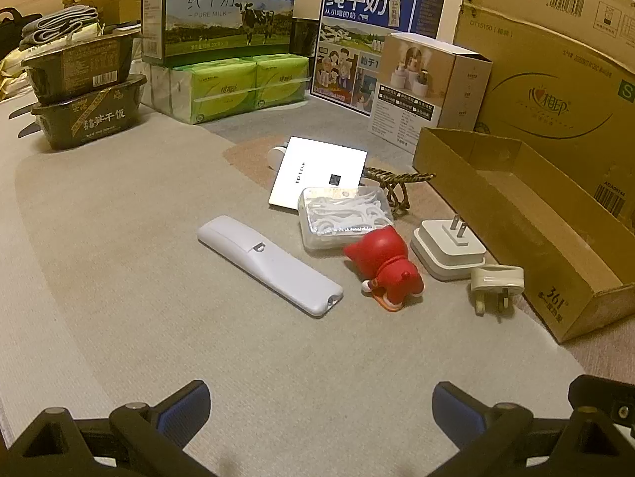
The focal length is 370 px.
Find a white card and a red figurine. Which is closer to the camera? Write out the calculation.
White card: at (311, 164), depth ≈ 38.6 cm
Red figurine: at (380, 256), depth ≈ 29.8 cm
Comparison: 29.8 < 38.6
Closer: red figurine
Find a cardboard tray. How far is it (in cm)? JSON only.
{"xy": [615, 272], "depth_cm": 39.5}
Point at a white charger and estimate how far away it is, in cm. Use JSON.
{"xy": [446, 247], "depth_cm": 33.0}
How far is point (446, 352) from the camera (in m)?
0.278
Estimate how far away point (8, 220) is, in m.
0.325
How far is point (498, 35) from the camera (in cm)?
45.1
